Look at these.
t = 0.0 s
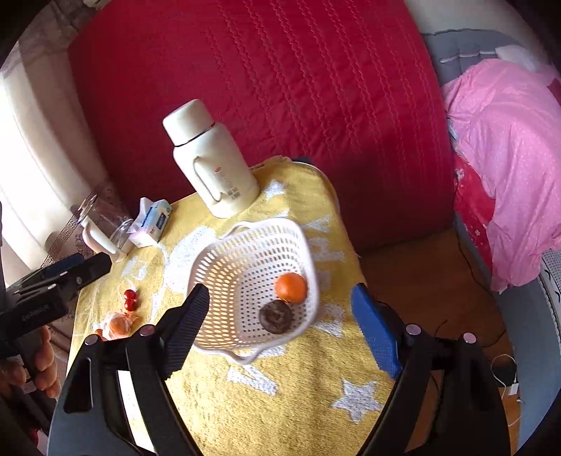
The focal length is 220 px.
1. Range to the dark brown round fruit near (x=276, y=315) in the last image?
24.3 cm
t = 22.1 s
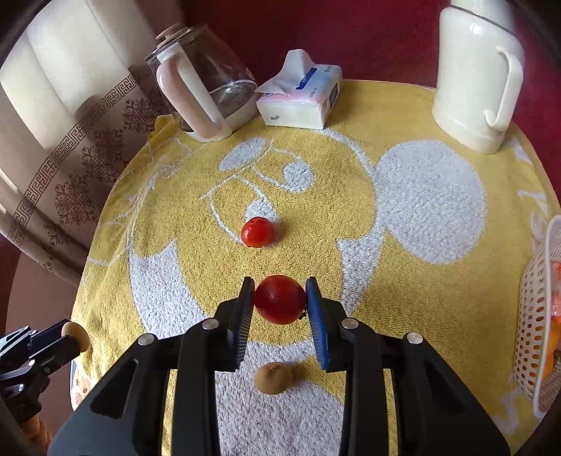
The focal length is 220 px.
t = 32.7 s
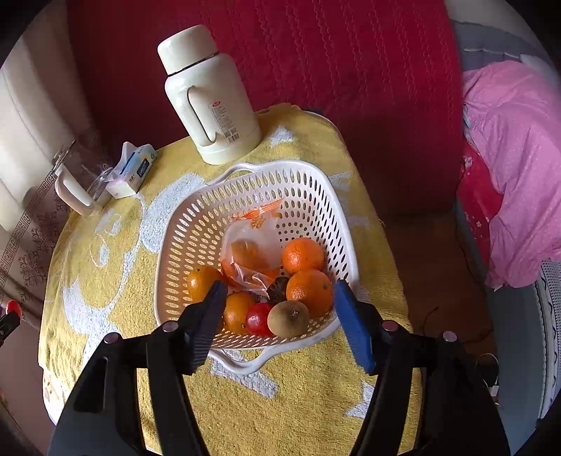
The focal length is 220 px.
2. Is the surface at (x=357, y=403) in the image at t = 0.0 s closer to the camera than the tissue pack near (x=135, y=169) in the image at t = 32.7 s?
Yes
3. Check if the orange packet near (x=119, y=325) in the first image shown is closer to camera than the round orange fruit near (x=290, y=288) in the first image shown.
No
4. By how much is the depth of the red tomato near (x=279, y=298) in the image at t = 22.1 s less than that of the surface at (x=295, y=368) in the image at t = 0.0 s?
10.3 cm
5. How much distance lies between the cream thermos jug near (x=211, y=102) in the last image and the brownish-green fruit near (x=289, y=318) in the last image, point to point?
29.9 cm
